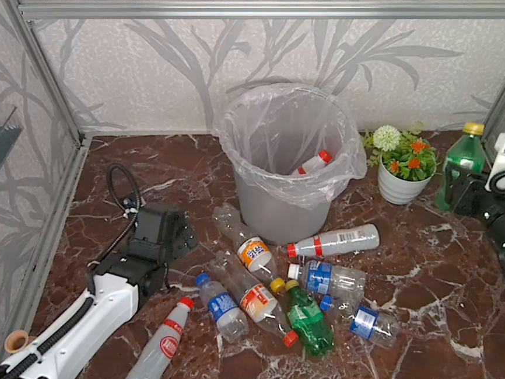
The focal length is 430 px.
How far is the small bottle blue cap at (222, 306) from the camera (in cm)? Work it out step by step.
Edges: (203, 271), (241, 342)
Real span ≈ 16.9 cm
Span in pixels = √((241 - 203)² + (342 - 271)²) = 81 px
Distance = focal length · real span / span in pixels = 430 · 16.9 / 81 = 89.7 cm
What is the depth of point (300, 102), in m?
0.94
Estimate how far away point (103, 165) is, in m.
1.17
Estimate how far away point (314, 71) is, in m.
1.12
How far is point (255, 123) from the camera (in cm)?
95.1
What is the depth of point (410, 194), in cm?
104.6
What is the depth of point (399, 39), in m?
1.05
